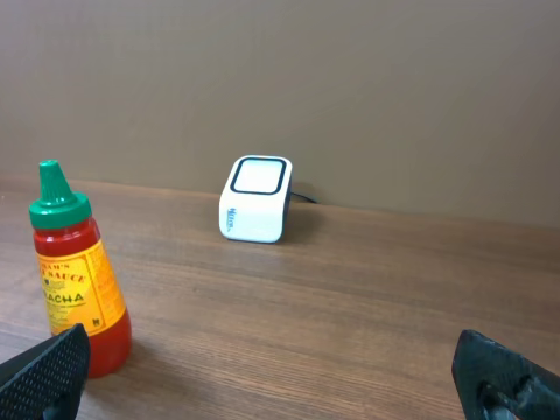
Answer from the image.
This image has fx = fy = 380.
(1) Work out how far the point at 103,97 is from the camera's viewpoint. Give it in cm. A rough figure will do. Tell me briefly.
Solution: The distance between the lens and the point at 103,97 is 67 cm.
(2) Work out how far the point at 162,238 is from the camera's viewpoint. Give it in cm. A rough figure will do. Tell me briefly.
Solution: The distance between the lens and the point at 162,238 is 54 cm.
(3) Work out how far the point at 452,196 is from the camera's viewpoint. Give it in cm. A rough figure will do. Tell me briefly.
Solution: The distance between the lens and the point at 452,196 is 59 cm.
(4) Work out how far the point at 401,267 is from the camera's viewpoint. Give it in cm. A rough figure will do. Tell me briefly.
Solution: The distance between the lens and the point at 401,267 is 47 cm.
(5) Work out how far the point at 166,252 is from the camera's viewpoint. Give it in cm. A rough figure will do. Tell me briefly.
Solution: The distance between the lens and the point at 166,252 is 50 cm.
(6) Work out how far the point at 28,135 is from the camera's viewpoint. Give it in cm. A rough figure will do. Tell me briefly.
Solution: The distance between the lens and the point at 28,135 is 74 cm.
